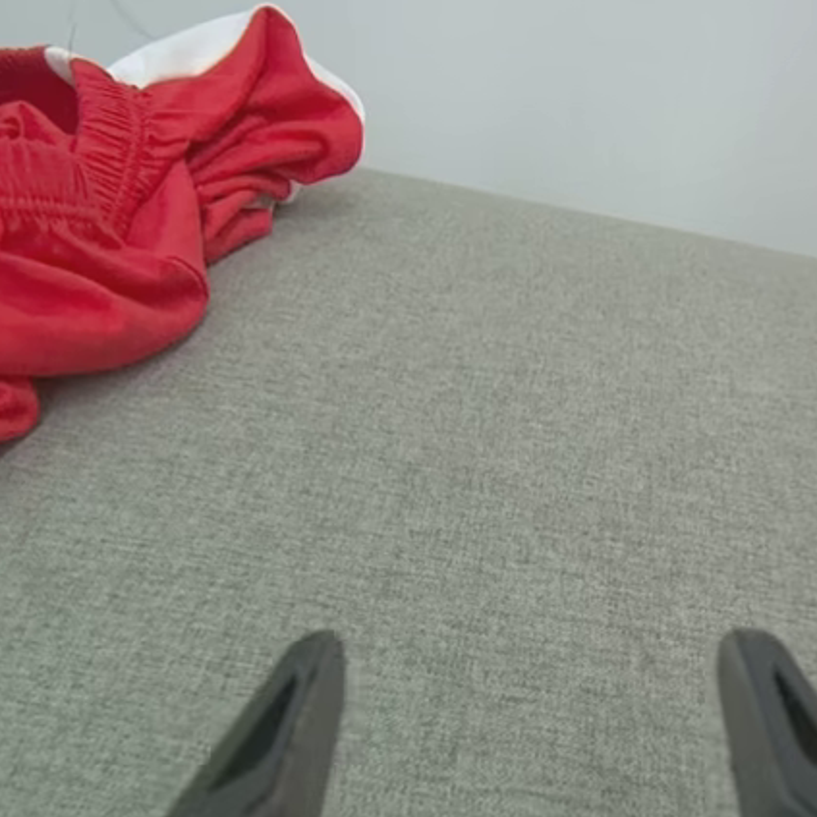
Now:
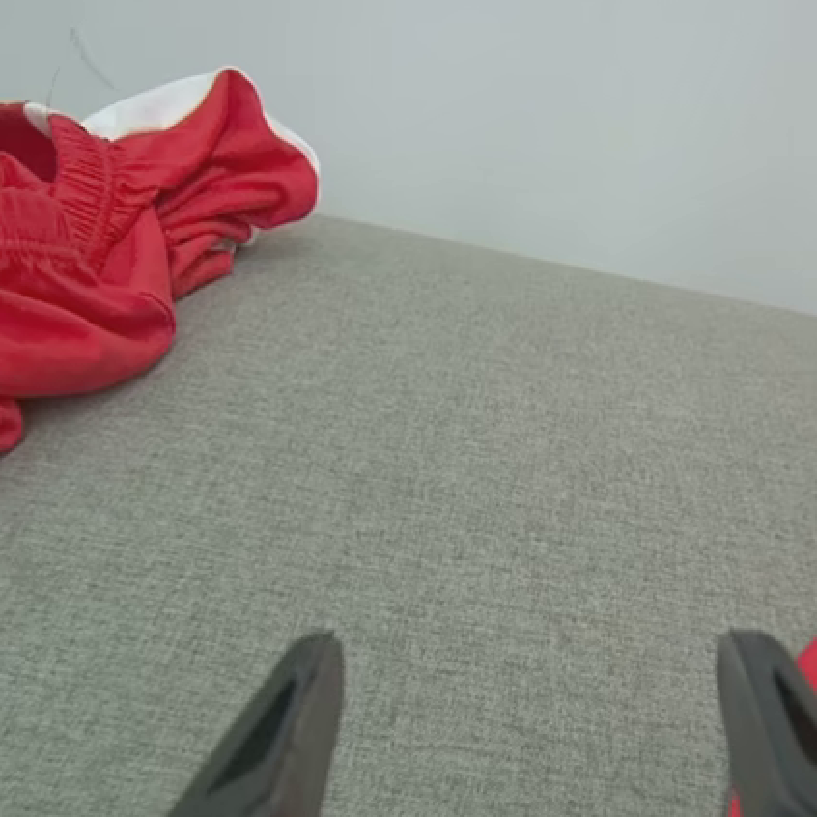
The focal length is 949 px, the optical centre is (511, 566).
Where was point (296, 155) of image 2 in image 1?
[339, 101]
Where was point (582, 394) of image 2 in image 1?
[656, 368]
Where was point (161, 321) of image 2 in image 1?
[191, 289]
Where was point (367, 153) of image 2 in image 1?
[416, 98]
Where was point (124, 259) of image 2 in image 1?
[152, 219]
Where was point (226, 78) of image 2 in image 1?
[264, 16]
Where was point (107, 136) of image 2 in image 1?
[135, 82]
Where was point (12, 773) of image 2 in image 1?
out of view
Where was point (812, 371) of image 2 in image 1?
out of view
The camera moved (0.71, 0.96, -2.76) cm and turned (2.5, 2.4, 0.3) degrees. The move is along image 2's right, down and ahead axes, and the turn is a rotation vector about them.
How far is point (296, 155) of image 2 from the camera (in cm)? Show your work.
Same point in image 1: (339, 101)
Lens distortion: small
Corrected for the turn = (339, 101) rotated by (-2.5, -2.4, -0.3) degrees = (299, 149)
Parallax in y = 149 - 155 = -6 px, too small to triangulate
Depth ≈ 35.3 cm
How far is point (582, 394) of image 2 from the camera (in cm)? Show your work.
Same point in image 1: (656, 368)
Lens distortion: small
Corrected for the turn = (656, 368) rotated by (-2.5, -2.4, -0.3) degrees = (614, 411)
Parallax in x = 614 - 582 = 32 px
Pixels from centre = 614 - 511 = 103 px
Depth = (focal length * move right - pixels from centre * move ahead) / parallax = (949 * 0.71 - 103 * (-2.76)) / 32 = (673.79 - (-284.28)) / 32 = 958.07 / 32 = 29.9 cm
